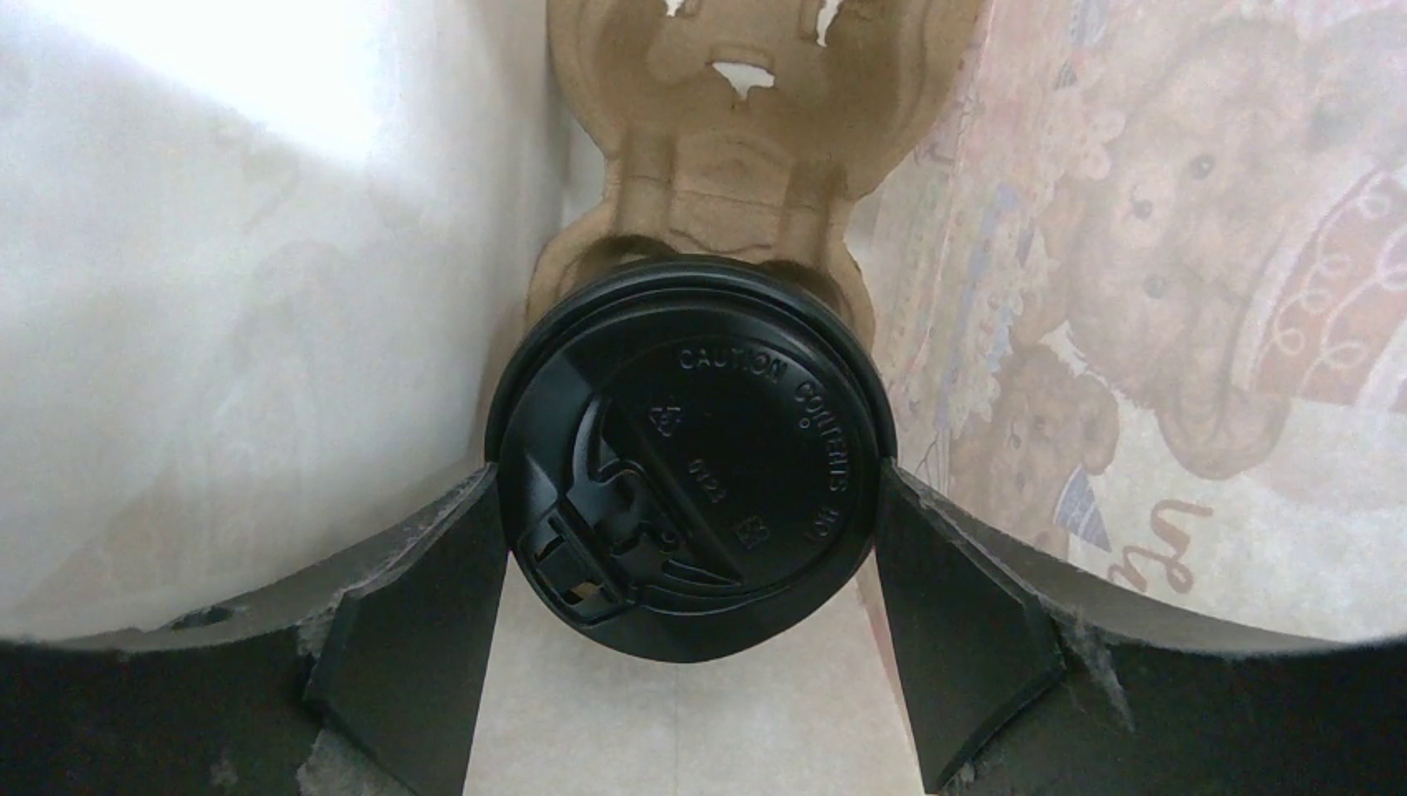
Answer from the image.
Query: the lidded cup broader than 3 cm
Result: Yep.
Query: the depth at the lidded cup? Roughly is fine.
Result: 14 cm.
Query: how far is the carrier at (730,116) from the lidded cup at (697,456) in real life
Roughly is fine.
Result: 8 cm.
